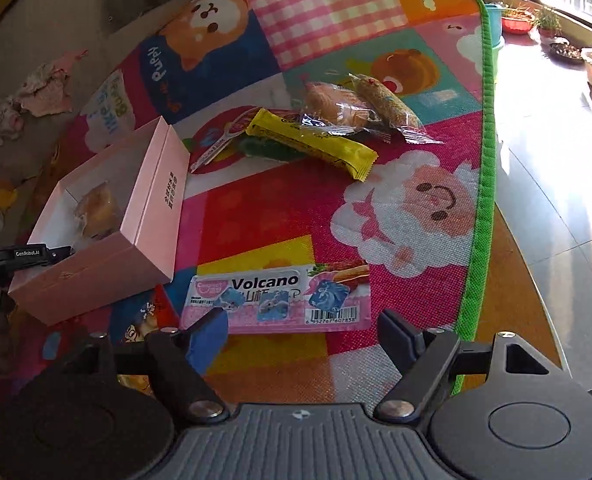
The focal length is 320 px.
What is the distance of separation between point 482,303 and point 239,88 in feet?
1.358

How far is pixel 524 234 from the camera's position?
0.727 metres

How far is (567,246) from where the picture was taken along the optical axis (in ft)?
2.149

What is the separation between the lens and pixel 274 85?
0.411 metres

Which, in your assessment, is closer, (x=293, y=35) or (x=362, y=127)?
(x=362, y=127)

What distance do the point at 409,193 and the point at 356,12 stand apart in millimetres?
311

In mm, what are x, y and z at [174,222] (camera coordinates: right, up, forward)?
(-117, 17, 300)

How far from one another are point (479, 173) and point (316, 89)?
169mm

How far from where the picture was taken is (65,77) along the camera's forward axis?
0.902 meters

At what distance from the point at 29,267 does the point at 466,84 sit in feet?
1.749

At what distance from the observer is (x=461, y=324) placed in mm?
165

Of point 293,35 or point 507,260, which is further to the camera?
point 293,35

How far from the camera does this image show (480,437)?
4.4 centimetres

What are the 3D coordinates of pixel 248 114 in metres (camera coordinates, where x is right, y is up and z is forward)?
(-0.061, 0.160, 0.392)

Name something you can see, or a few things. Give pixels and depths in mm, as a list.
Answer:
- green packet (267, 150): 335 mm
- wrapped cereal bar (389, 107): 270 mm
- red snack bag (154, 317): 214 mm
- wrapped bun (336, 107): 267 mm
- yellow bar (310, 144): 277 mm
- pink Volcano packet (275, 296): 204 mm

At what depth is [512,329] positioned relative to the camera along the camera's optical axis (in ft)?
0.499

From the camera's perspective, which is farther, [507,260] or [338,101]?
[338,101]

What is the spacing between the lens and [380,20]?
370 mm
